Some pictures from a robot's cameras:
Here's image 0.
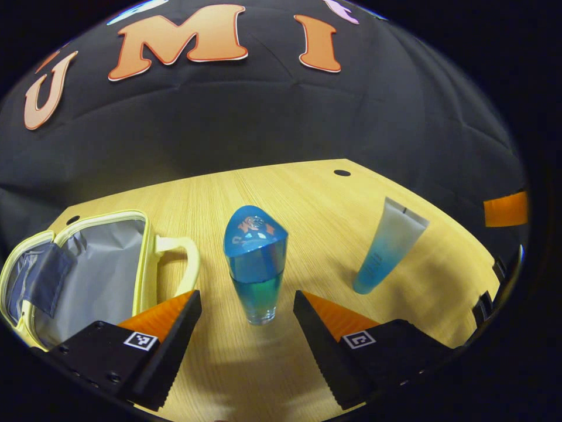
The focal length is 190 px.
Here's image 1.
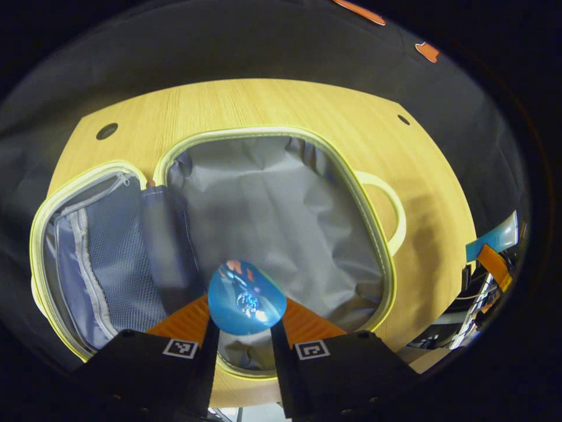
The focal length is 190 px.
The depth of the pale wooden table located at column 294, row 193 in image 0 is 43.9 cm.
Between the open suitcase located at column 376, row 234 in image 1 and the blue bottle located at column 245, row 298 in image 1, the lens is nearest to the blue bottle.
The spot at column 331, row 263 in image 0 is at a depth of 25.8 cm.
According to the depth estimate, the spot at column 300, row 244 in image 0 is 29.3 cm from the camera.
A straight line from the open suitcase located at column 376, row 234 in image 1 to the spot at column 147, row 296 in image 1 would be 28.3 cm long.
